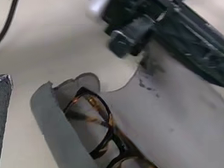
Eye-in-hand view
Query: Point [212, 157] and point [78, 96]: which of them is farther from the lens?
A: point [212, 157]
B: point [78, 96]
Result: B: point [78, 96]
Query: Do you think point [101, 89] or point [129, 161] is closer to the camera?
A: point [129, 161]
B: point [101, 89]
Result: A: point [129, 161]
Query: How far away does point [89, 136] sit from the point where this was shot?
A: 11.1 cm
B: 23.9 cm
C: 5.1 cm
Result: B: 23.9 cm
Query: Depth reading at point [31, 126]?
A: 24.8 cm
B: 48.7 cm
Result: A: 24.8 cm
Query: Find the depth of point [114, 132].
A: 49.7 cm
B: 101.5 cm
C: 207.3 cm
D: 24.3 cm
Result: D: 24.3 cm
